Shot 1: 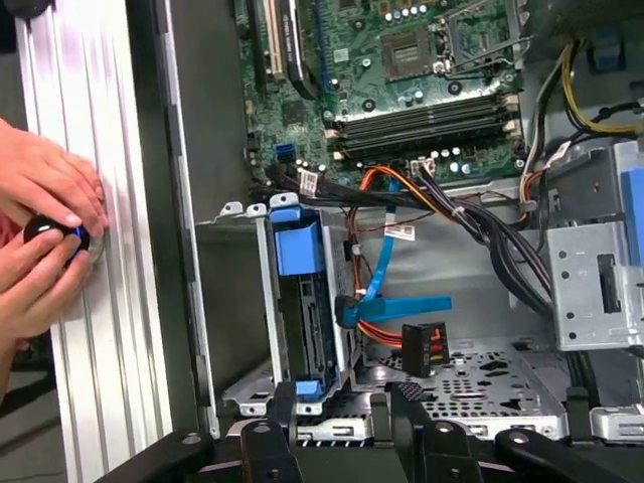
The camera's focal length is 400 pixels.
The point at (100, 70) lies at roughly 18.0 inches from the camera.
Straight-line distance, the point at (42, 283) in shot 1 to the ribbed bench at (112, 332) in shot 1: 3.7 inches.
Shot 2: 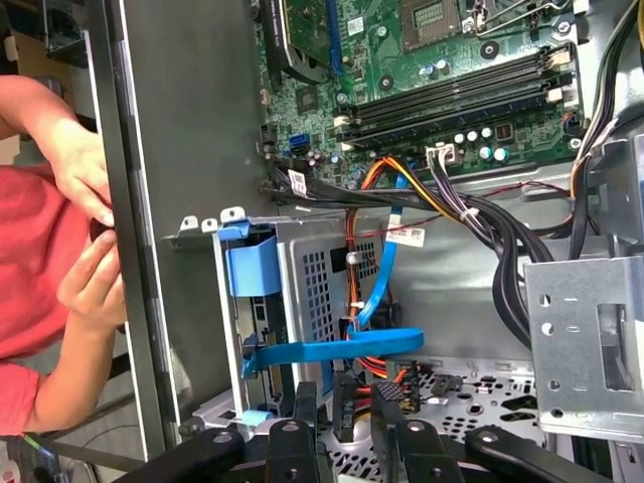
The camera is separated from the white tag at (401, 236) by 10.5 inches.
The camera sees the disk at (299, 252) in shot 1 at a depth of 9.2 inches.
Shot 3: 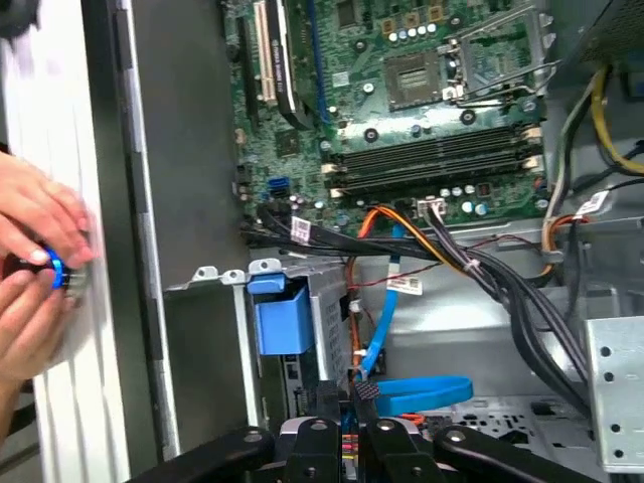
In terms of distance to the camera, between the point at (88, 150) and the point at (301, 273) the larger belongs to the point at (88, 150).
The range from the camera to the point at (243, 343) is 8.1 inches.
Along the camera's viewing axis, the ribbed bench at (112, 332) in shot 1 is 18.1 inches out.
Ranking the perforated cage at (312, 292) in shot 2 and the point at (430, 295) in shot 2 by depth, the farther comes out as the point at (430, 295) in shot 2.
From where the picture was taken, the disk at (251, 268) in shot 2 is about 8.3 inches away.
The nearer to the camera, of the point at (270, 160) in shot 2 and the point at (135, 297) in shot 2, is the point at (135, 297) in shot 2.
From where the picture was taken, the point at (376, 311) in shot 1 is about 7.6 inches away.
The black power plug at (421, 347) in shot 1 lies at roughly 7.5 inches from the camera.
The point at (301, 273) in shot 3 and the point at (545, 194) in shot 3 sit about 7.9 inches from each other.
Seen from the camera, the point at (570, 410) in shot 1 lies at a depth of 7.5 inches.
